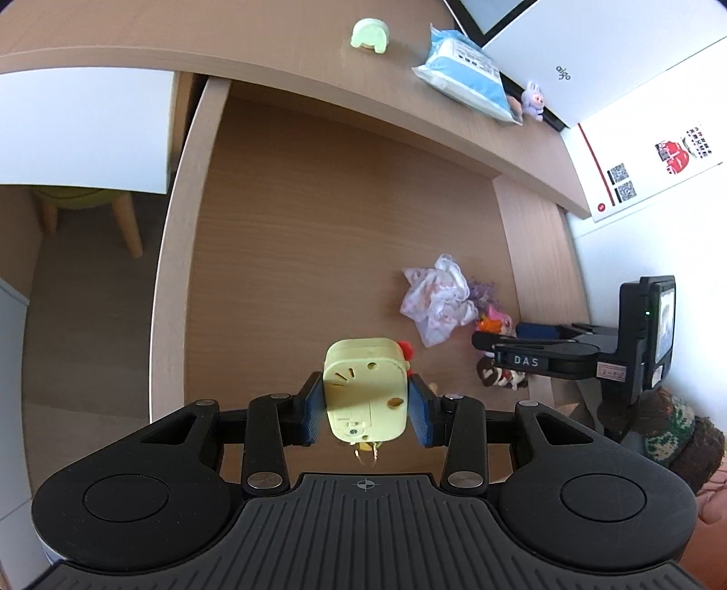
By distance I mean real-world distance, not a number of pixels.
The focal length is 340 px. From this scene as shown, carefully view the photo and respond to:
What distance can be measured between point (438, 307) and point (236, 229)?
18.2 centimetres

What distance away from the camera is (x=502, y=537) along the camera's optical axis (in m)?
0.043

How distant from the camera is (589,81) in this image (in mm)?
268

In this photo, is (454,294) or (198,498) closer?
(198,498)

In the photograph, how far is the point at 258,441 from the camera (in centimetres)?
7.5

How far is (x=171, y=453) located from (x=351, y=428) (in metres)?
0.085

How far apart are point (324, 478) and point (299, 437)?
39mm

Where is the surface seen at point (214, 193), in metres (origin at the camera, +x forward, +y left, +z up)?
(0.237, 0.118, 0.086)

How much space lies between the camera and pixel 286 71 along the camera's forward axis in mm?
178

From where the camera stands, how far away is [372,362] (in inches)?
5.10

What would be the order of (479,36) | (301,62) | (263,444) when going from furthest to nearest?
1. (479,36)
2. (301,62)
3. (263,444)

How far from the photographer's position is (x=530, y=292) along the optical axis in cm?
40.1

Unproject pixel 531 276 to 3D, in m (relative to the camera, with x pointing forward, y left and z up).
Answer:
(0.400, -0.214, 0.035)

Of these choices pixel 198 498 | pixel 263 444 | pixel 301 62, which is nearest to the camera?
pixel 198 498

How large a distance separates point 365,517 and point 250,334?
0.202m

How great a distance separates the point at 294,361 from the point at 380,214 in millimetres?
164

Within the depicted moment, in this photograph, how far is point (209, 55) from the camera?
5.82 inches

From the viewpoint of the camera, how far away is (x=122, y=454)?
2.27 inches

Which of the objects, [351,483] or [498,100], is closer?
[351,483]

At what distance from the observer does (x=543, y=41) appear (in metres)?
0.245

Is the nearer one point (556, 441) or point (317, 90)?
point (556, 441)

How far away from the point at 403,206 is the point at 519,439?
29.4 cm

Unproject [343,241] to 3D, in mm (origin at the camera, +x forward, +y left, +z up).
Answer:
(292, 19, 55)
